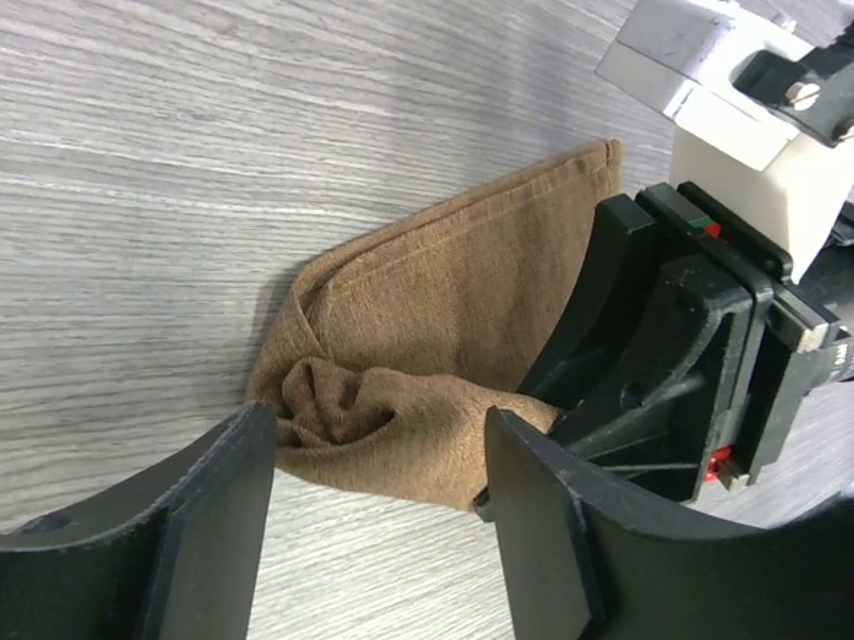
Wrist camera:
Measured at the fingertips, my distance to the tan-brown napkin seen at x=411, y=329 is 7 centimeters.
